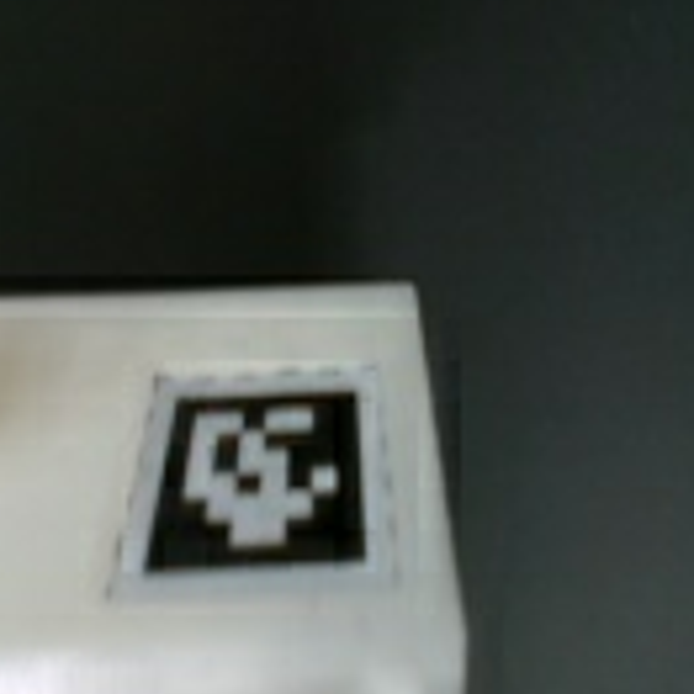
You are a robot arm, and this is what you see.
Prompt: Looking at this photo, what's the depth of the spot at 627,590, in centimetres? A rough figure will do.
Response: 14

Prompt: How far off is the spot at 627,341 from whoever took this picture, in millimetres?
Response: 129

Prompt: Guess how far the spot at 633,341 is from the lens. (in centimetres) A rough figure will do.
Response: 13

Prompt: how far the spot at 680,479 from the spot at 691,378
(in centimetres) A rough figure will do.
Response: 1

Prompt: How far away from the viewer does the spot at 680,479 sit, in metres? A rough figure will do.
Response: 0.13

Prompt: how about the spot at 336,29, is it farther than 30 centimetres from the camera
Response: No

